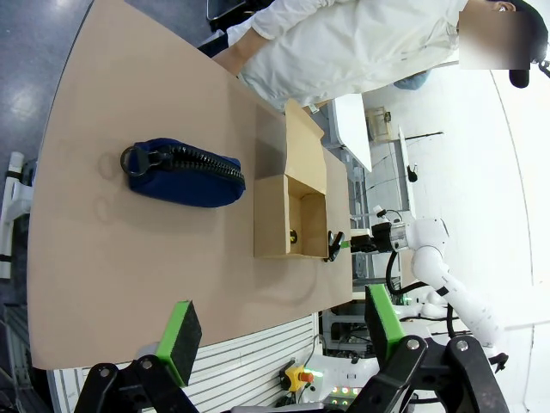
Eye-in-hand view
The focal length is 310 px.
In three-dimensional space, how far apart are the point at (x=415, y=204) and the point at (x=180, y=292) in cm?
I get 423 cm.
Of the point at (x=155, y=336) and the point at (x=415, y=204), which sits deeper in the scene?
The point at (x=415, y=204) is more distant.
What depth does the camera see the point at (x=359, y=105) at in cm?
The depth is 174 cm.
Compared to the point at (x=156, y=101), how much farther from the lens is the point at (x=62, y=44) in cm?
Roughly 54 cm.
Distance from the point at (x=156, y=101) to the point at (x=155, y=336) in cm?
40 cm or so.
Please report the distance between the lens and the point at (x=180, y=292). Report lengths in cm.
I'd say 51 cm.
